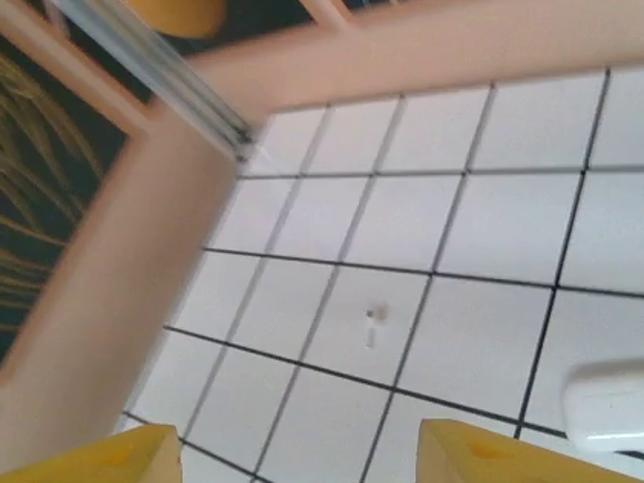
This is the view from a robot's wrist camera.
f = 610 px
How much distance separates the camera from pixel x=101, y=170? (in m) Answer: 0.694 meters
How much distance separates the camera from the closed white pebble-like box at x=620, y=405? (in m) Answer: 0.369 meters
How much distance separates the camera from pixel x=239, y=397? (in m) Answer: 0.557 meters
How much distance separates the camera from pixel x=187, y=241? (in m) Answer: 0.783 meters
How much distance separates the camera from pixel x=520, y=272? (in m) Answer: 0.462 meters
